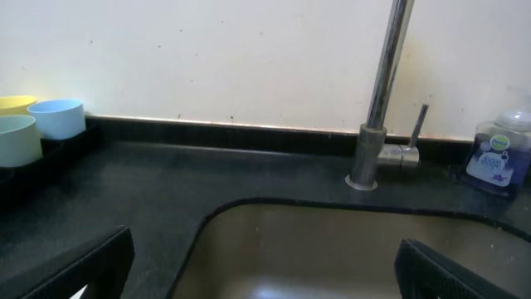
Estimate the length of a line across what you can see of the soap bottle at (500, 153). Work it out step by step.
True size ≈ 12.8 cm
Endpoints: (487, 191), (515, 111)
Apparent size = sqrt((515 - 487)^2 + (191 - 111)^2) = 85 px
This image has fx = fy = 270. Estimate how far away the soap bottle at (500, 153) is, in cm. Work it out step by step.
Depth = focal length * true size / apparent size = 270 * 12.8 / 85 = 40.7 cm
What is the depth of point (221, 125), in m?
0.499
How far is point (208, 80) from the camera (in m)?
0.475
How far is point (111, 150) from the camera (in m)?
0.500
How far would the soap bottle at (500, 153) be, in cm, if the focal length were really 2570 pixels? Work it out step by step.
Depth = focal length * true size / apparent size = 2570 * 12.8 / 85 = 387.0 cm
